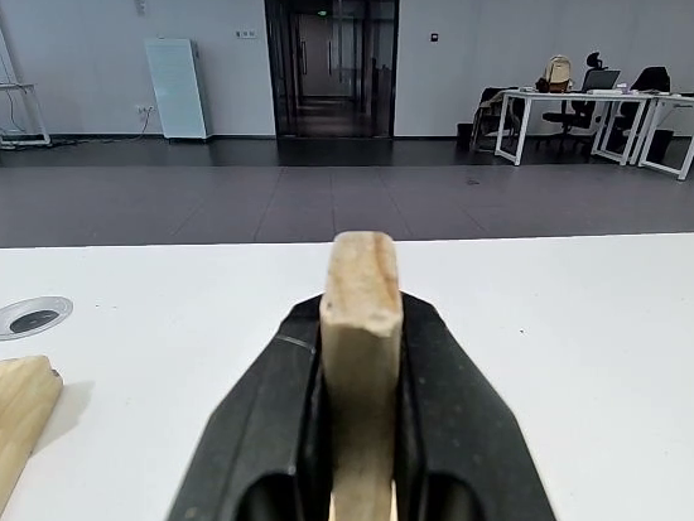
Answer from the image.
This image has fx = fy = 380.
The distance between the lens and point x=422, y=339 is 6.8 cm.
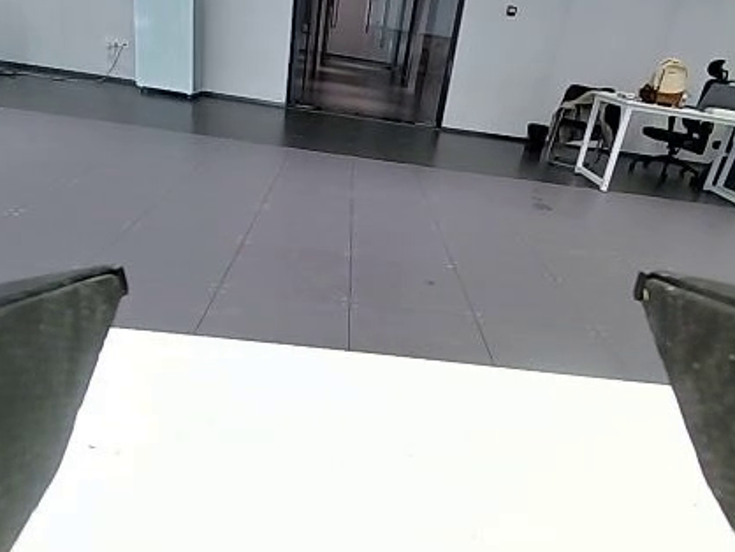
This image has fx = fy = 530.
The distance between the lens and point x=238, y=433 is 34.1 cm.
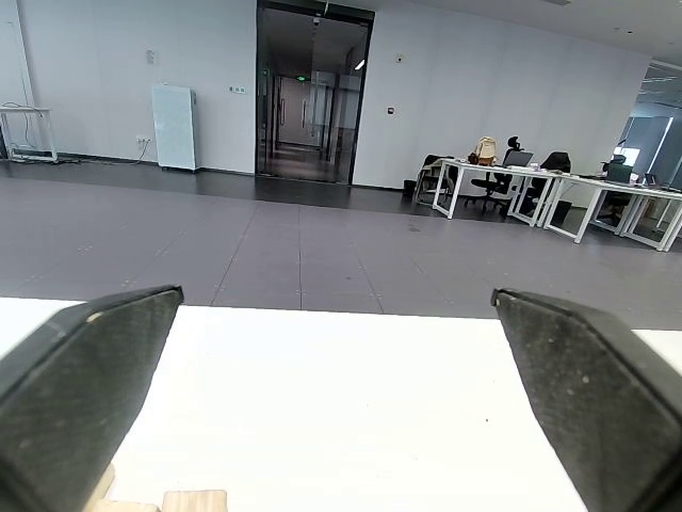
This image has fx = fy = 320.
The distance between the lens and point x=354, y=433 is 27.2 cm.
